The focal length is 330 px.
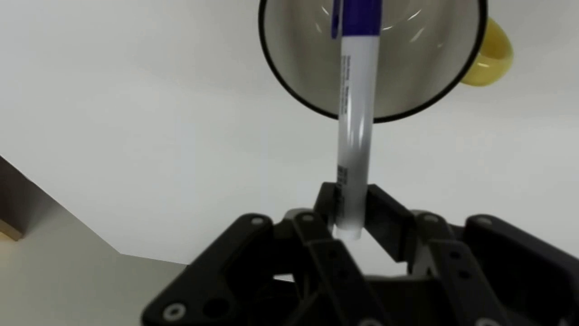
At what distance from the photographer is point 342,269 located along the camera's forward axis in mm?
91

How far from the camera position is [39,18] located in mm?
285

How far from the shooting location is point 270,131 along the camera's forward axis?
33.4 cm

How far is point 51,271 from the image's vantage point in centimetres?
99.4

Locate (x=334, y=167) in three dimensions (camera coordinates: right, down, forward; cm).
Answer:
(4.6, 0.3, 35.5)

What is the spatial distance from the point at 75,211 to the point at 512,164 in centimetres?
66.8

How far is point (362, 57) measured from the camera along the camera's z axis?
0.136m

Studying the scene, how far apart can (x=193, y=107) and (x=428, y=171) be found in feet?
0.790

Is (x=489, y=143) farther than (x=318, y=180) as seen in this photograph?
No

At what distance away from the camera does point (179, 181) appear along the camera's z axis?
0.447m

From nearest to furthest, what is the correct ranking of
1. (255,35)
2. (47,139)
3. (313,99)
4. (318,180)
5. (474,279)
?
(474,279), (313,99), (255,35), (318,180), (47,139)

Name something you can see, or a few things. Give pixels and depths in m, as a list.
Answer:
- slim white plastic marker [357,113]: 0.144 m

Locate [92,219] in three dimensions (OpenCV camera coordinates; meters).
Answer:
(-0.369, 0.103, 0.619)

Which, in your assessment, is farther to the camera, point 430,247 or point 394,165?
point 394,165

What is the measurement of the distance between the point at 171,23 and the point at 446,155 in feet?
0.861

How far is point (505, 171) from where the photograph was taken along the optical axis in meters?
0.305

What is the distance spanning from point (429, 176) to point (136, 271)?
3.285 ft

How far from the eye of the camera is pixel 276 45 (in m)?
0.203
